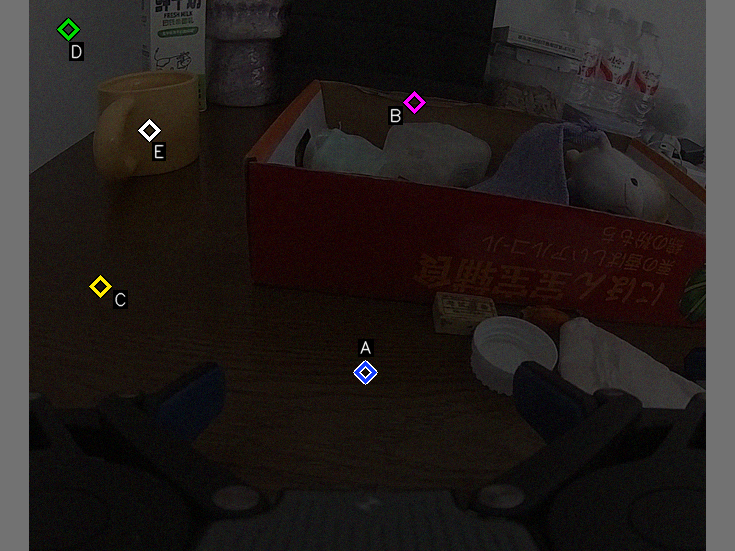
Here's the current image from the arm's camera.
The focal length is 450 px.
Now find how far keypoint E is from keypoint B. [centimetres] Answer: 23.5 centimetres
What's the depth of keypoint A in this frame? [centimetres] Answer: 19.9 centimetres
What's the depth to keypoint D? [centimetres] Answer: 56.5 centimetres
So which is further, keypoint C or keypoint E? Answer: keypoint E
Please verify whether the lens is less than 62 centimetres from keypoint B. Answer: yes
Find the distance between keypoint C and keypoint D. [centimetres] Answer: 65.5 centimetres
